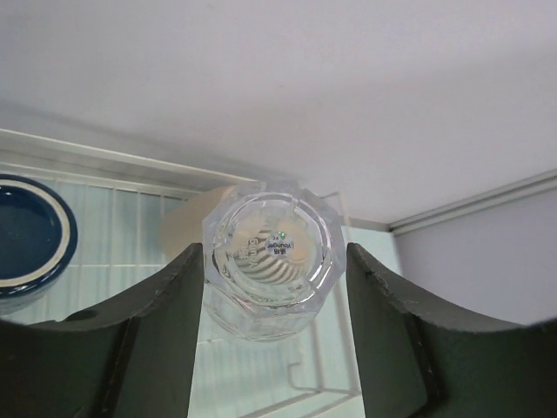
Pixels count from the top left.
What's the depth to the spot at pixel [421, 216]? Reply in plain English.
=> It's roughly 0.792 meters from the lens.
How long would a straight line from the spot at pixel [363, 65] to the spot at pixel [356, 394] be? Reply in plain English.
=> About 0.360 meters, straight-line.
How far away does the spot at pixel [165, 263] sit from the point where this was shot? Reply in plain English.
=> The spot at pixel [165, 263] sits about 0.404 meters away.
